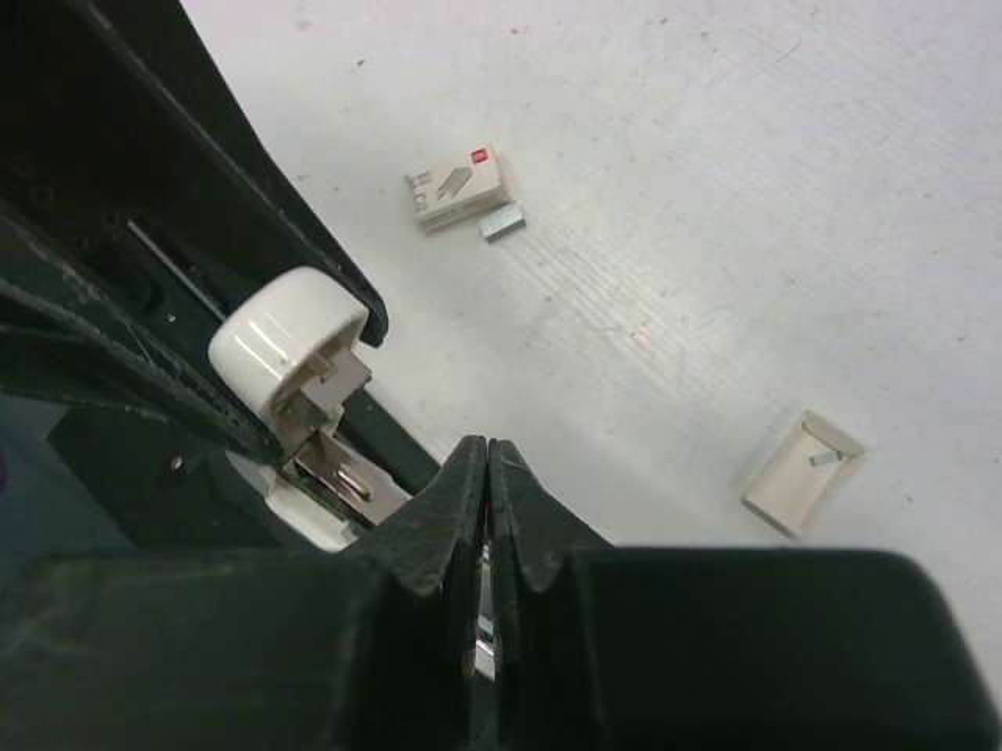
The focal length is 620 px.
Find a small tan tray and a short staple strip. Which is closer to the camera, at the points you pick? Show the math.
Small tan tray: pixel (802, 470), depth ≈ 29.3 cm
Short staple strip: pixel (501, 226), depth ≈ 33.9 cm
Compare the depths: 29.3 < 33.9
Closer to the camera: small tan tray
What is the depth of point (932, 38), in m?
0.308
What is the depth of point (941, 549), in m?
0.279
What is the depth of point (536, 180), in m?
0.345
